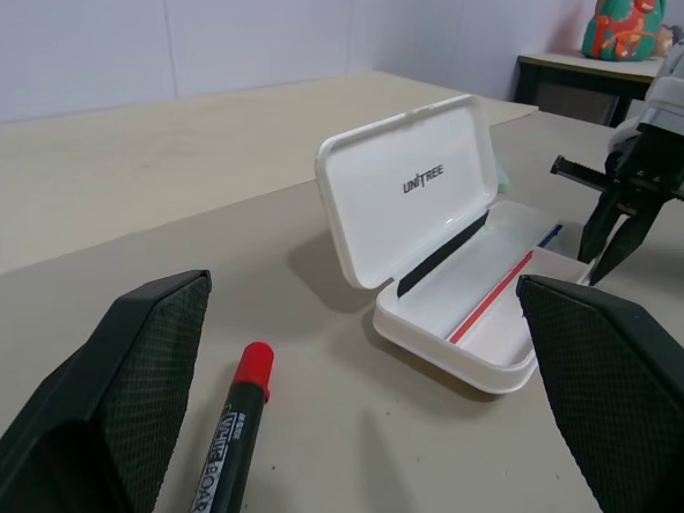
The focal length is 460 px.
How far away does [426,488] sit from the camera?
189 mm

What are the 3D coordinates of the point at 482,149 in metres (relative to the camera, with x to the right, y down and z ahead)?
(0.108, -0.083, 0.353)

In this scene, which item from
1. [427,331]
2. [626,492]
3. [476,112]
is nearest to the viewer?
[626,492]

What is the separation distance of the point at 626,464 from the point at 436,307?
21.8cm

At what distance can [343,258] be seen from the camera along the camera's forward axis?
252mm

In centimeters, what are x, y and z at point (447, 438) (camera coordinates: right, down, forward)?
(4.8, 8.4, 20.9)

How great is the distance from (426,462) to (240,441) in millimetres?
81

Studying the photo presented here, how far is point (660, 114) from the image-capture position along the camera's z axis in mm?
276

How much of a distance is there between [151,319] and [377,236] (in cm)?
20.4

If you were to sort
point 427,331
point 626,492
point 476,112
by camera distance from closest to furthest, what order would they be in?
point 626,492, point 427,331, point 476,112

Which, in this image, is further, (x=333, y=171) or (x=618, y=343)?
(x=333, y=171)

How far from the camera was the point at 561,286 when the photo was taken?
3.51 inches

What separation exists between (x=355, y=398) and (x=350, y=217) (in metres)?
0.095

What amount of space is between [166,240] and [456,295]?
0.216 meters

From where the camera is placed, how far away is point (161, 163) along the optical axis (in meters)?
0.479

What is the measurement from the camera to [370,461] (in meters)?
0.197

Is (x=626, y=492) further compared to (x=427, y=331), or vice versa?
(x=427, y=331)

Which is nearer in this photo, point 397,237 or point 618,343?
point 618,343

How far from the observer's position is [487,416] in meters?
0.219

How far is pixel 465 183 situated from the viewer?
341mm

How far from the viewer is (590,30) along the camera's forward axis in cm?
123.3

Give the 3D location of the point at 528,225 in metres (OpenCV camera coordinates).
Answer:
(0.155, -0.026, 0.379)
